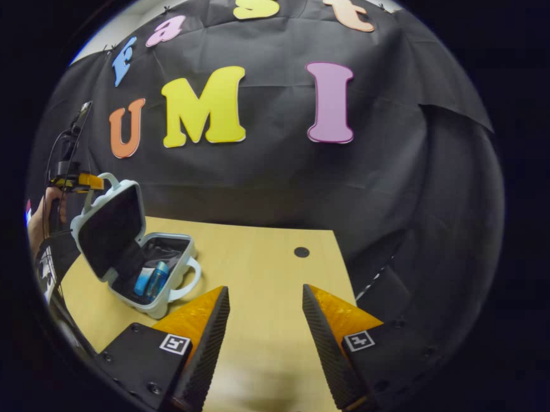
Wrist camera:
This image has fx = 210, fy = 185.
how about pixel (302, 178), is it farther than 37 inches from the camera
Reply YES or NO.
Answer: NO.
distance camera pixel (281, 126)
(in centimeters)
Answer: 58.4 centimeters.
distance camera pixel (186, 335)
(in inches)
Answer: 2.9 inches.
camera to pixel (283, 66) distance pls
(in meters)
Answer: 0.505 meters.
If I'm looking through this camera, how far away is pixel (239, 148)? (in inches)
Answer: 25.4 inches.
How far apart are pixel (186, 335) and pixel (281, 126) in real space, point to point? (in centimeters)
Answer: 63.0 centimeters.
